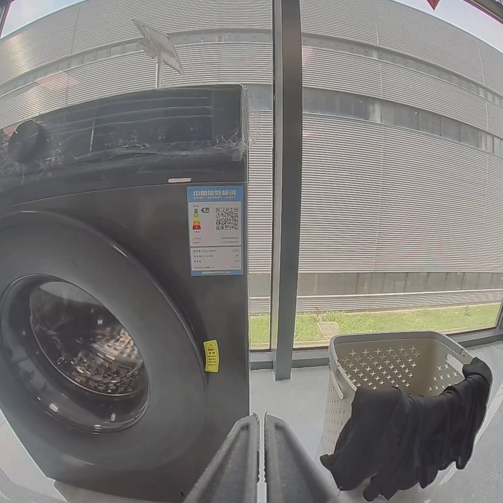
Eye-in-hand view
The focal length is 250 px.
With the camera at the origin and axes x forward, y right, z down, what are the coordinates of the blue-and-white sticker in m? (0.283, -0.046, -0.091)
